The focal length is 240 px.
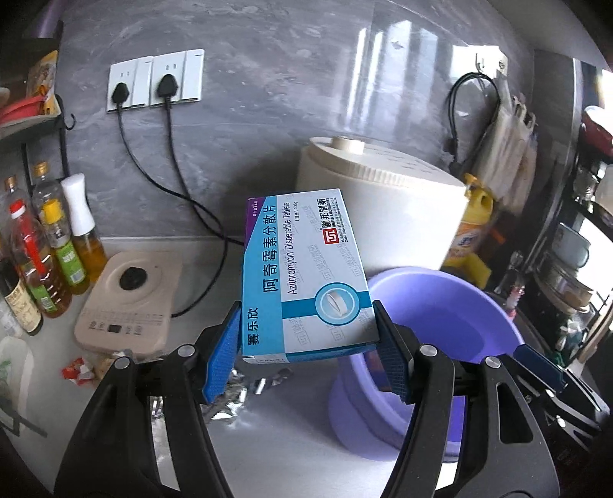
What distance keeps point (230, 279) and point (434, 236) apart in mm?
337

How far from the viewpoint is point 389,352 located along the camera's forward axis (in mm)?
83

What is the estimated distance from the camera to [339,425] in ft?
0.621

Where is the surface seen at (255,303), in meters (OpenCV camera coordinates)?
(-0.024, 0.027, 0.108)

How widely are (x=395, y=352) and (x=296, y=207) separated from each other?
10.0cm

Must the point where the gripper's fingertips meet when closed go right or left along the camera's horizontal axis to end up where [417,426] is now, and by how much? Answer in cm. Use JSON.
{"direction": "right", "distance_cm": 2.9}

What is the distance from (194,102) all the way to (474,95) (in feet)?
1.875

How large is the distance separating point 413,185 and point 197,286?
36.5 cm

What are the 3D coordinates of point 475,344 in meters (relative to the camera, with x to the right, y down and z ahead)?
(0.197, 0.114, 0.203)

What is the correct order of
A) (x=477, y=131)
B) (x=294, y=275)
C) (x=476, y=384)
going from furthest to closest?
(x=477, y=131)
(x=294, y=275)
(x=476, y=384)

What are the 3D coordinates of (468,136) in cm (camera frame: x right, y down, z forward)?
(37.5, -25.2, 40.5)

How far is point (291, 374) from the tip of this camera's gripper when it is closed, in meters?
0.198

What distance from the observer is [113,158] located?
0.289 metres

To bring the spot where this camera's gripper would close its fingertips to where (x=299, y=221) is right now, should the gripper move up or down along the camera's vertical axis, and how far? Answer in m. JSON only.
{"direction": "up", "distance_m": 0.049}

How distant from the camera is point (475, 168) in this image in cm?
42.6

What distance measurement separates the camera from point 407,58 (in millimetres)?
301

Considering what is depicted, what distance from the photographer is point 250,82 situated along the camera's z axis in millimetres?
292

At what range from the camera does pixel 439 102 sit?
0.359 m

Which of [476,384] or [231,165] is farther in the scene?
[231,165]

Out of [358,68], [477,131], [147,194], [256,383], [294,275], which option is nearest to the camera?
[294,275]

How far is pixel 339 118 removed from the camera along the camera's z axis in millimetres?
355

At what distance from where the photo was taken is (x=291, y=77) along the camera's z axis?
0.301 m

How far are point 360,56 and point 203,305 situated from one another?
492 millimetres

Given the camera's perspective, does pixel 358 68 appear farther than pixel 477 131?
No

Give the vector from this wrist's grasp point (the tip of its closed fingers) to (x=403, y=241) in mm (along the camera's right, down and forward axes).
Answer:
(96, -39, 87)

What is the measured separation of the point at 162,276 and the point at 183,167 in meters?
0.188
